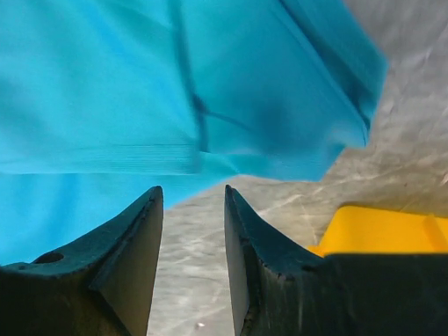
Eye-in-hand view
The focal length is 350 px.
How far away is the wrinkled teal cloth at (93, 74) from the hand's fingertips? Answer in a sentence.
From the fingertips, the distance to the wrinkled teal cloth comes to 8.1 centimetres.
